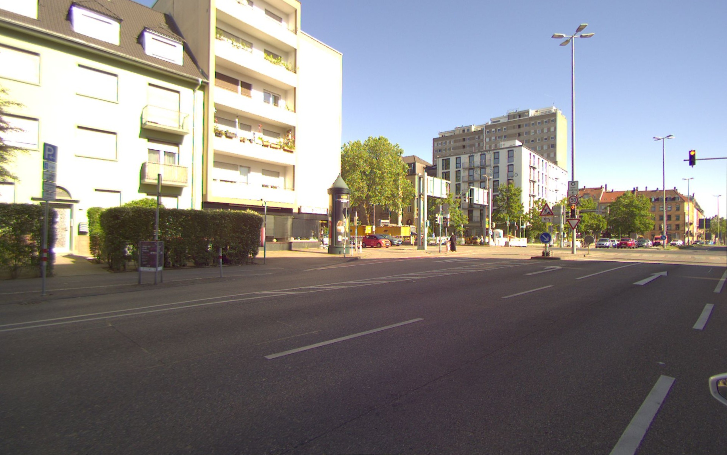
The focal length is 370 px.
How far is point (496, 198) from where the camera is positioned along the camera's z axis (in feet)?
229

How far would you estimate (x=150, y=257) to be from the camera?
11.2 meters

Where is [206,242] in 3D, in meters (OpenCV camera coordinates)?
(-6.94, 0.52, 16.22)

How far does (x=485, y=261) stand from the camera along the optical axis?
17.1 metres

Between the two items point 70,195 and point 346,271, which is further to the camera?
point 70,195

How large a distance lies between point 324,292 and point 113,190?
17.4 meters

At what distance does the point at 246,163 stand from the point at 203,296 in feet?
64.5

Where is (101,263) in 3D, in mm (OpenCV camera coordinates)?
(-10712, 1280, 15069)

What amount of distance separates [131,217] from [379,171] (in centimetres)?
5985

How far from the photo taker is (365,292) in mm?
8562

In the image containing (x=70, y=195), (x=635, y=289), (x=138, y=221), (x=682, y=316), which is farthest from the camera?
(x=70, y=195)

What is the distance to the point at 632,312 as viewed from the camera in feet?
22.4

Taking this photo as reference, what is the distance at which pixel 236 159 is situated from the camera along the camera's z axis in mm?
25398

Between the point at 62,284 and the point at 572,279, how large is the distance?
1439 cm

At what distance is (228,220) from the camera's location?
660 inches

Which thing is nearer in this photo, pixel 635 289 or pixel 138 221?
pixel 635 289

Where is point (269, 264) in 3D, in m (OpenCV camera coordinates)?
(-4.44, 1.47, 16.98)

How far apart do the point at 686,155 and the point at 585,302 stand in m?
19.8

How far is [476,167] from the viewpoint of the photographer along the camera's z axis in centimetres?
7763

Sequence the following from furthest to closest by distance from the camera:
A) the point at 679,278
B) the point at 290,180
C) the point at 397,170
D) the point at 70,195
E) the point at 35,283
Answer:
the point at 397,170
the point at 290,180
the point at 70,195
the point at 679,278
the point at 35,283

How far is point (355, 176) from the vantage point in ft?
232

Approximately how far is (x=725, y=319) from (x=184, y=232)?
16.5 metres

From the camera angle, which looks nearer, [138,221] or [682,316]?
[682,316]
